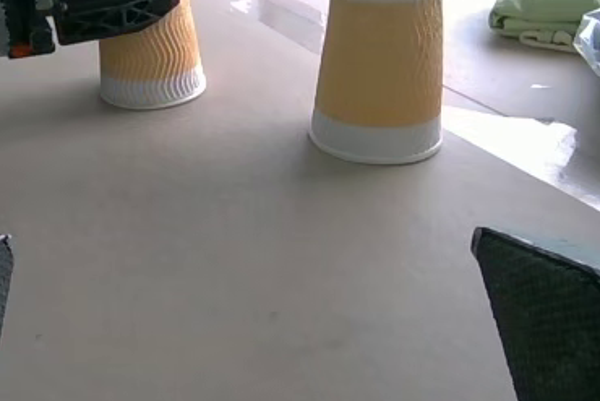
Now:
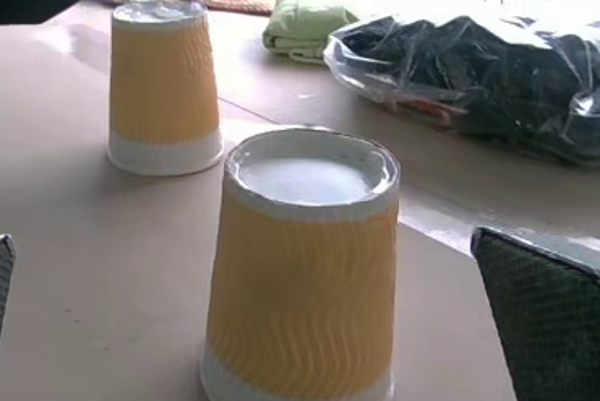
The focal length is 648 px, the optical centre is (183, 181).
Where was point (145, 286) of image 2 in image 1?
[356, 283]
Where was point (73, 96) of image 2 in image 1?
[271, 71]
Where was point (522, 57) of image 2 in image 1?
out of view
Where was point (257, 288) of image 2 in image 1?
hidden
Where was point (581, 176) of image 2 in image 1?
out of view
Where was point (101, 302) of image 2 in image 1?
[307, 295]
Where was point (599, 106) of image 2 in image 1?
out of view
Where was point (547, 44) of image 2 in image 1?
out of view
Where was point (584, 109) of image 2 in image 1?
out of view
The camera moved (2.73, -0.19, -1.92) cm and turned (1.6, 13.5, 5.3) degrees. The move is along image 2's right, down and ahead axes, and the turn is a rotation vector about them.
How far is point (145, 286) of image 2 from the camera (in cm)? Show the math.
Match in image 1: (356, 283)
Lens distortion: small
With the camera's turn undone = (356, 283) rotated by (-1.6, -13.5, -5.3) degrees = (209, 289)
Parallax in x = 209 - 145 = 64 px
Pixels from centre = 209 - 183 = 26 px
Depth = (focal length * move right - pixels from centre * move ahead) / parallax = (648 * 2.73 - 26 * (-1.92)) / 64 = (1769.04 - (-49.92)) / 64 = 1818.96 / 64 = 28.4 cm
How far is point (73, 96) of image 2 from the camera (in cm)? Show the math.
Match in image 1: (271, 71)
Lens distortion: small
With the camera's turn undone = (271, 71) rotated by (-1.6, -13.5, -5.3) degrees = (108, 89)
Parallax in x = 108 - 73 = 35 px
Pixels from centre = 108 - 183 = -75 px
Depth = (focal length * move right - pixels from centre * move ahead) / parallax = (648 * 2.73 - (-75) * (-1.92)) / 35 = (1769.04 - 144) / 35 = 1625.04 / 35 = 46.4 cm
